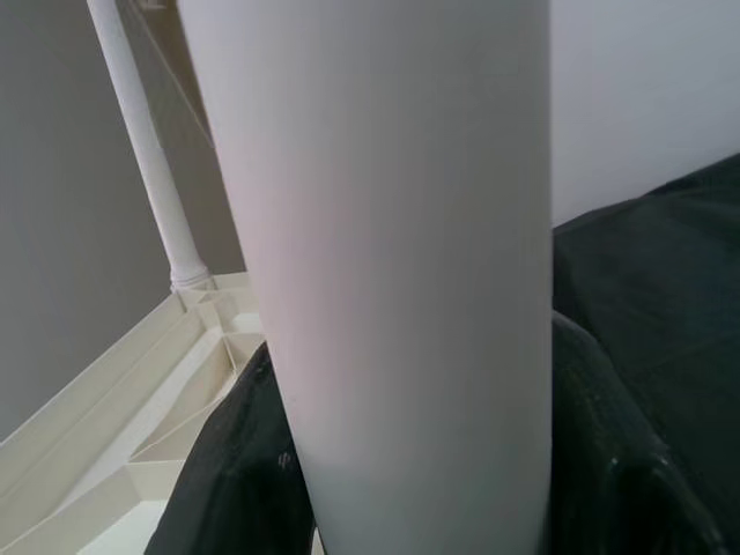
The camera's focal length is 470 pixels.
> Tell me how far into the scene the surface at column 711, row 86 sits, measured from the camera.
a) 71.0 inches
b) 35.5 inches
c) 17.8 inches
c
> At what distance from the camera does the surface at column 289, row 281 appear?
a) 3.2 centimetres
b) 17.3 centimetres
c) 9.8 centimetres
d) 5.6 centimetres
d
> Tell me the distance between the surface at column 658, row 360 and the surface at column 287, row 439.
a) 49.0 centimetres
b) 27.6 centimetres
b
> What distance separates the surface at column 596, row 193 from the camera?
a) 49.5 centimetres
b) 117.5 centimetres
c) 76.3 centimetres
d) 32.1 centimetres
a
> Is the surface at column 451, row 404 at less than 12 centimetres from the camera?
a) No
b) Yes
b
